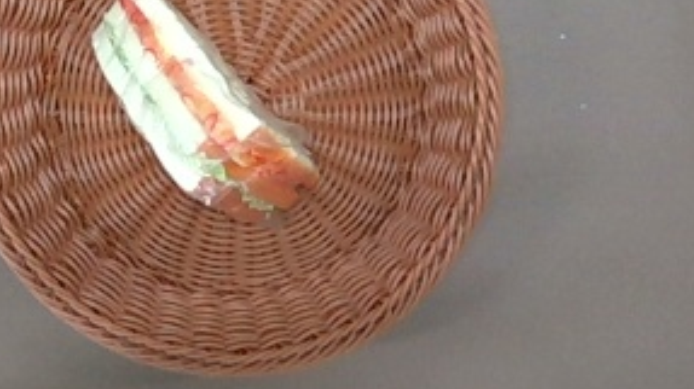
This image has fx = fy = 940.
**Would you advise leaving a smaller empty area for the sandwich than for the basket near x=27, y=204 on a desk?**
yes

**Should a centred tool travel towards or away from the right side of the frame to grab the sandwich?**
away from

**Would lifting the sandwich straight up in the picture leave it on the right side of the image?**
no

